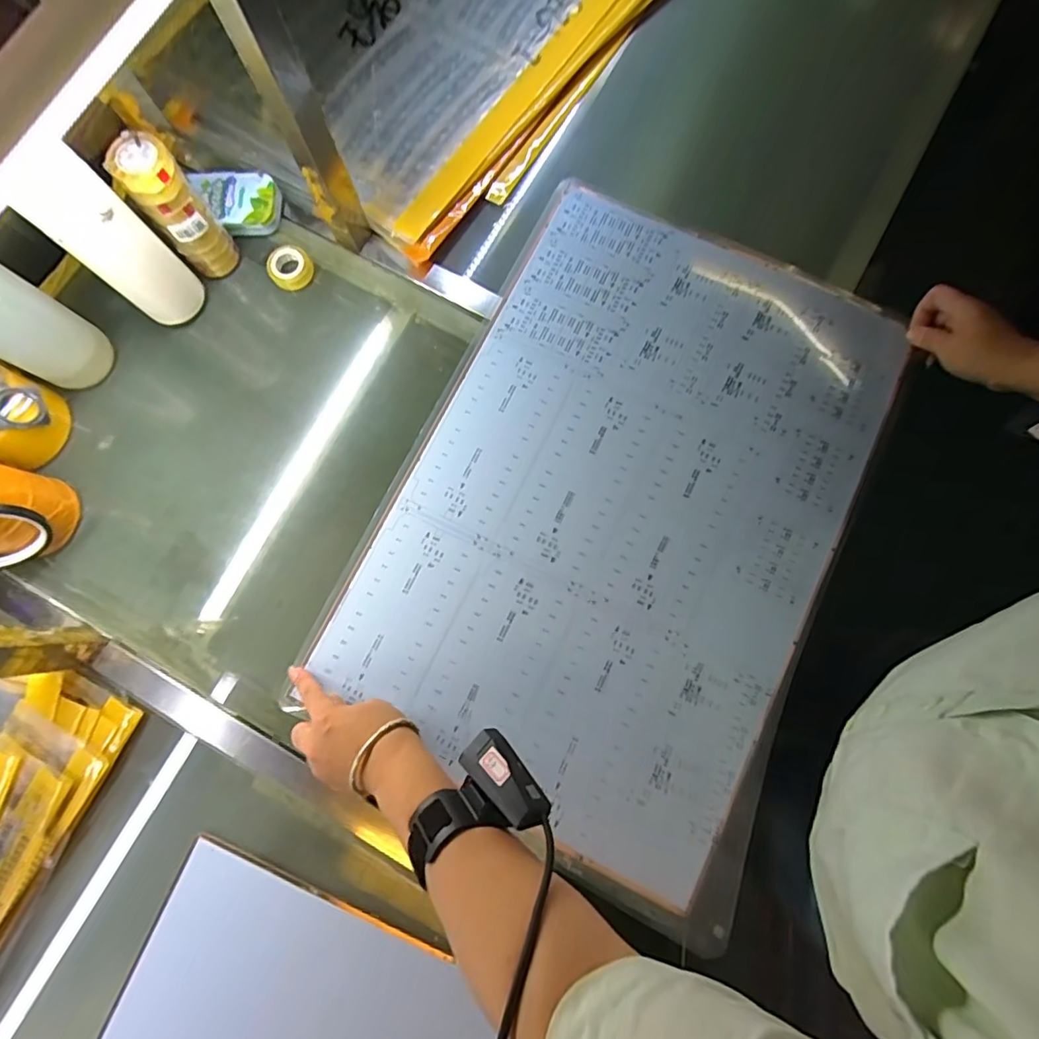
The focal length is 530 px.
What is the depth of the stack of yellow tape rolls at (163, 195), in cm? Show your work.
Edges: (115, 139), (237, 267)
Physical span: about 17.7 cm
Apparent span = sqrt((237 - 115)^2 + (267 - 139)^2) = 177 px
Depth = focal length * physical span / apparent span = 530 * 17.7 / 177 = 53.0 cm
